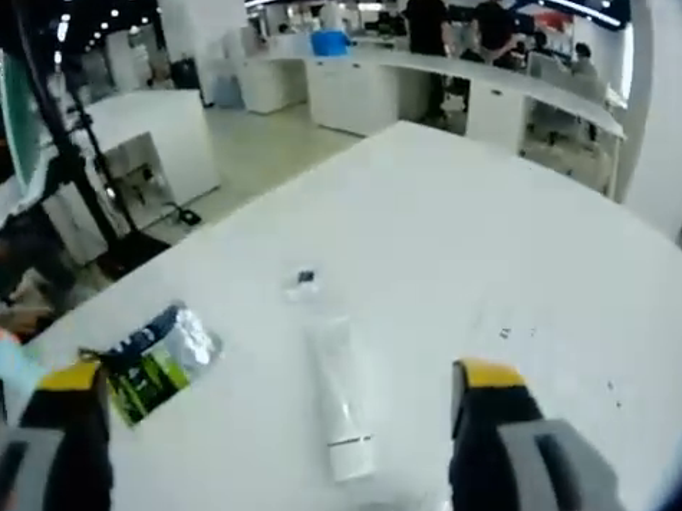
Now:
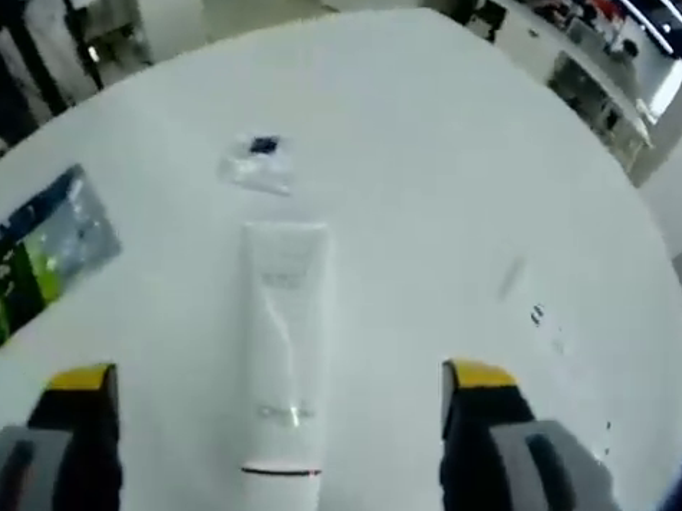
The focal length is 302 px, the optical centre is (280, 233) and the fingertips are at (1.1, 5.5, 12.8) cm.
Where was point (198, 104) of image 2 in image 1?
[255, 253]
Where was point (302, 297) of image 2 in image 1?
[345, 359]
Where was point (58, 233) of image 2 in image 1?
[176, 346]
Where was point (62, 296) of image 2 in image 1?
[187, 386]
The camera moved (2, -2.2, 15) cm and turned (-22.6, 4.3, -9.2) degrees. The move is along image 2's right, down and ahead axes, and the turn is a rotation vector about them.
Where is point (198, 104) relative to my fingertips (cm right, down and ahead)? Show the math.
Same point in image 1: (255, 253)
Lens distortion: too large to triangulate
Depth ~ 27.6 cm
Right of the camera ~ -8.2 cm
Down from the camera ~ -13.1 cm
From the fingertips = (right, down, depth) - fingertips = (-8.2, -13.1, 27.6) - (1.1, 5.5, 12.8) = (-9.3, -18.6, 14.8) cm
If I closed now, would that point be between the fingertips? no
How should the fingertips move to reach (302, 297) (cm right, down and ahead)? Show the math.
Same point in image 1: (345, 359)
Lens distortion: too large to triangulate
Depth ~ 18.4 cm
Right of the camera = (x - centre x) * depth / focal length = (302 - 280) * 18.4 / 302 = 1.3 cm
Down from the camera = (y - centre y) * depth / focal length = (297 - 233) * 18.4 / 302 = 3.9 cm
From the fingertips = (right, down, depth) - fingertips = (1.3, 3.9, 18.4) - (1.1, 5.5, 12.8) = (0.2, -1.6, 5.6) cm
If I closed now, would that point be between the fingertips? no
